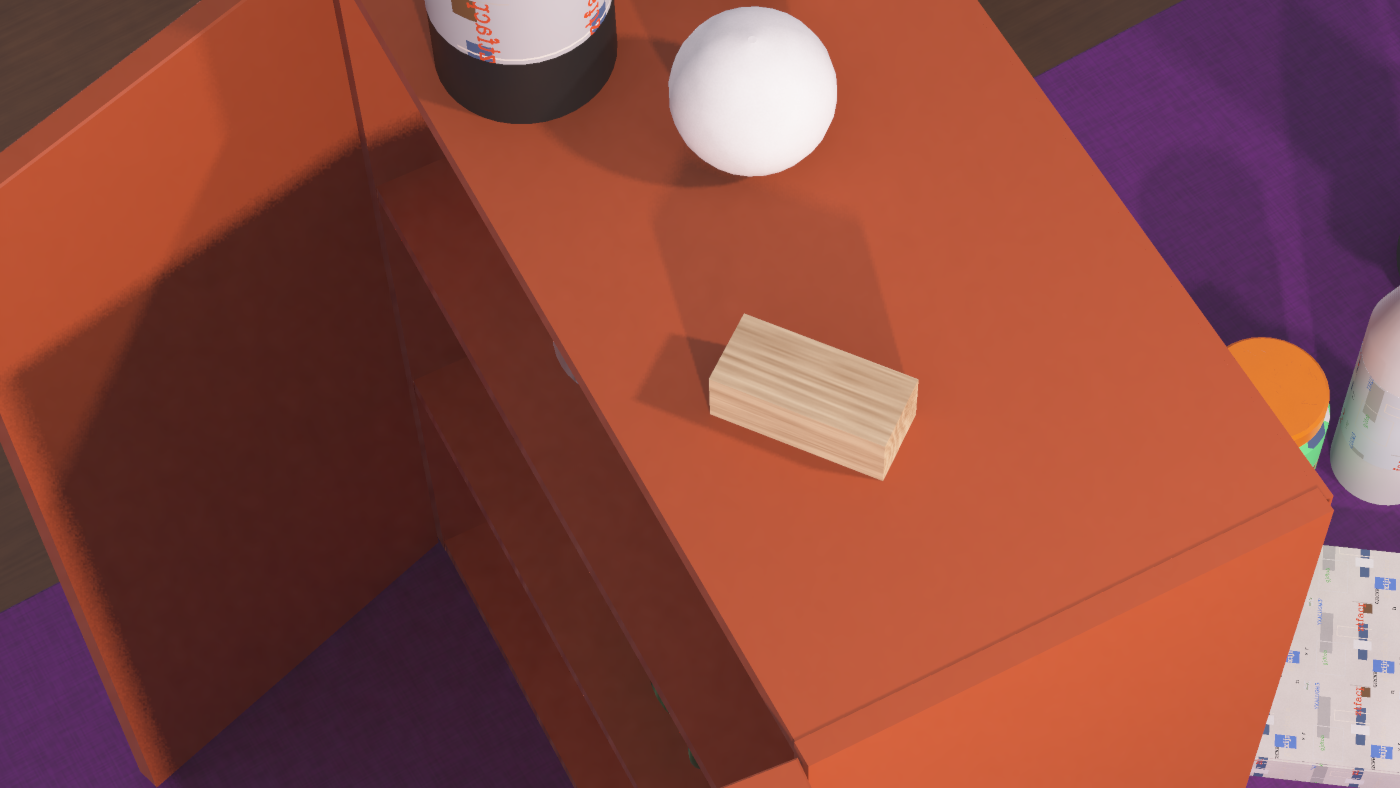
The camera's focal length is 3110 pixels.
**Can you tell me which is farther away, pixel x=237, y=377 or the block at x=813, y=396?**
pixel x=237, y=377

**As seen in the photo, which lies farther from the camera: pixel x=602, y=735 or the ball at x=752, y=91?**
pixel x=602, y=735

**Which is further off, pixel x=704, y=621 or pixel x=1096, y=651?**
pixel x=704, y=621

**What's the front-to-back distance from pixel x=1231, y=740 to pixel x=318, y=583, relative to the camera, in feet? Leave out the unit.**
1.2

